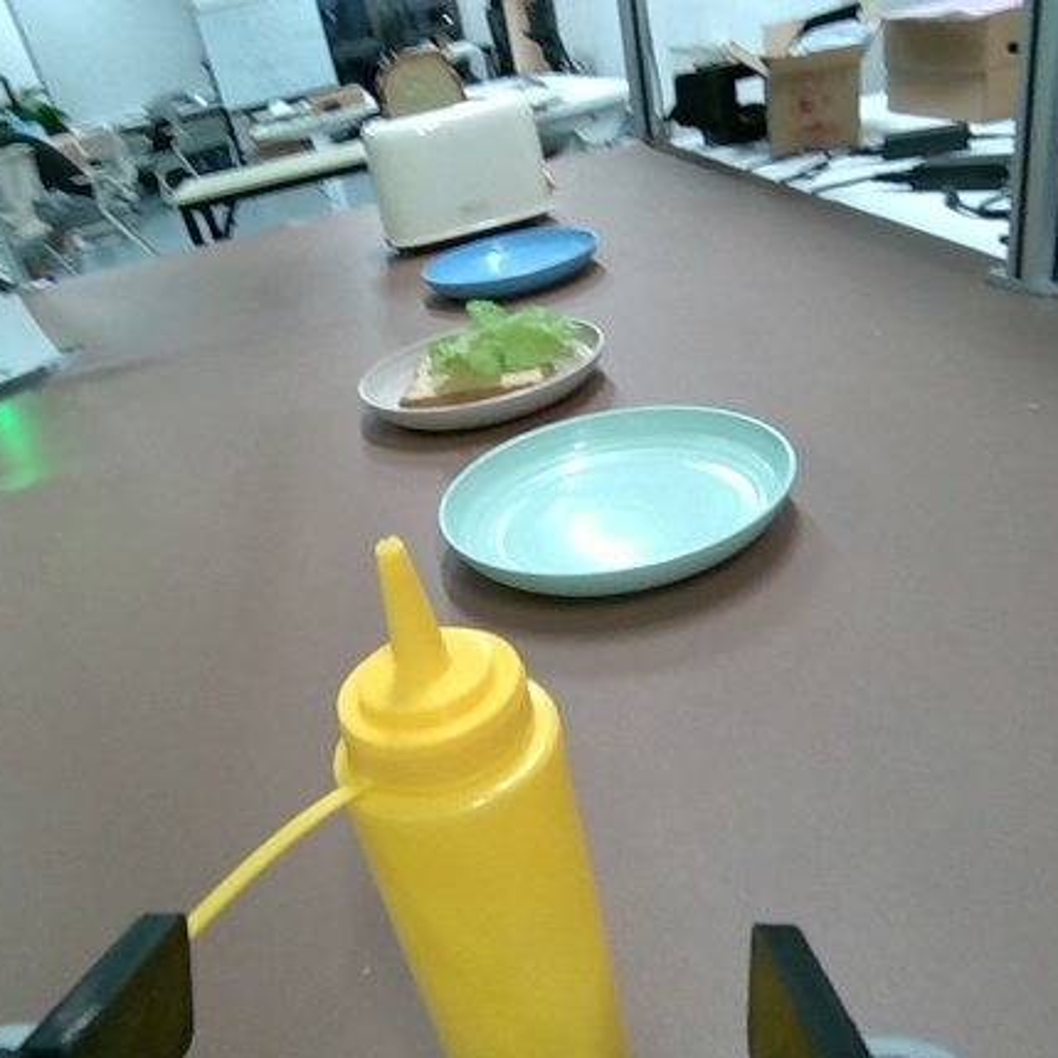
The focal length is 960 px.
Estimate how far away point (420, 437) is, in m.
0.714
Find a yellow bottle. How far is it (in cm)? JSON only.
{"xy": [467, 812], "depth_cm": 17.7}
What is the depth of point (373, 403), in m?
0.736
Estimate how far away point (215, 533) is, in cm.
63.4
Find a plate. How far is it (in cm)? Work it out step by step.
Pixel: (602, 504)
Edge pixels: (443, 526), (794, 476)
Span in the image = √((794 - 443)² + (526 - 476)²) = 355 px
Actual span ≈ 19.1 cm
Distance = focal length × actual span / span in the image = 960 × 19.1 / 355 = 51.7 cm
